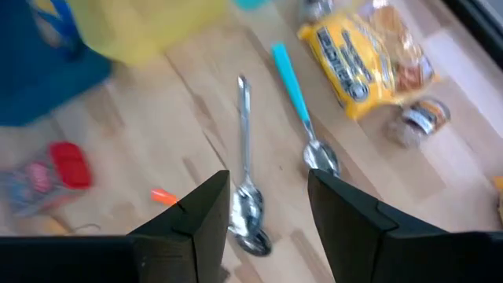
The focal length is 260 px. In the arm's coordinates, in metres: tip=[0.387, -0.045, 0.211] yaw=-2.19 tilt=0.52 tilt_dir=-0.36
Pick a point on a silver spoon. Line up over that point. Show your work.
Silver spoon: at (245, 170)
Where the gripper would land: (284, 179)
Offset right in the picture ≈ -0.050 m
Offset up in the picture ≈ 0.011 m
Picture right, in the arm's axes = (cos(yaw), sin(yaw)) = (cos(-2.19), sin(-2.19)) = (-0.580, -0.814)
Picture up, in the arm's axes = (-sin(yaw), cos(yaw)) = (0.814, -0.580)
Move = offset right × picture right + offset up × picture up = -0.050 × (-0.580, -0.814) + 0.011 × (0.814, -0.580) = (0.038, 0.034) m
Goal = tip + move = (0.387, -0.045) + (0.038, 0.034) = (0.425, -0.011) m
Distance to move = √(0.038² + 0.034²) = 0.051 m
Lined up before moving (within 0.02 m)? 0.051 ≥ 0.02, so no
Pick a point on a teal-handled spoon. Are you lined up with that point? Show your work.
Teal-handled spoon: at (302, 118)
Where the gripper would land: (284, 179)
Offset right in the picture ≈ 0.024 m
Offset up in the picture ≈ 0.076 m
Picture right, in the arm's axes = (cos(yaw), sin(yaw)) = (cos(-2.19), sin(-2.19)) = (-0.580, -0.814)
Picture up, in the arm's axes = (-sin(yaw), cos(yaw)) = (0.814, -0.580)
Move = offset right × picture right + offset up × picture up = 0.024 × (-0.580, -0.814) + 0.076 × (0.814, -0.580) = (0.048, -0.064) m
Goal = tip + move = (0.387, -0.045) + (0.048, -0.064) = (0.435, -0.109) m
Distance to move = √(0.048² + (-0.064)²) = 0.080 m
Lined up (within 0.02 m)? 0.080 ≥ 0.02, so no
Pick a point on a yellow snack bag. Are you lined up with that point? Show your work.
Yellow snack bag: at (365, 58)
Where the gripper would land: (284, 179)
Offset right in the picture ≈ 0.096 m
Offset up in the picture ≈ 0.139 m
Picture right, in the arm's axes = (cos(yaw), sin(yaw)) = (cos(-2.19), sin(-2.19)) = (-0.580, -0.814)
Picture up, in the arm's axes = (-sin(yaw), cos(yaw)) = (0.814, -0.580)
Move = offset right × picture right + offset up × picture up = 0.096 × (-0.580, -0.814) + 0.139 × (0.814, -0.580) = (0.057, -0.159) m
Goal = tip + move = (0.387, -0.045) + (0.057, -0.159) = (0.444, -0.204) m
Distance to move = √(0.057² + (-0.159)²) = 0.169 m
Lined up (within 0.02 m)? 0.169 ≥ 0.02, so no
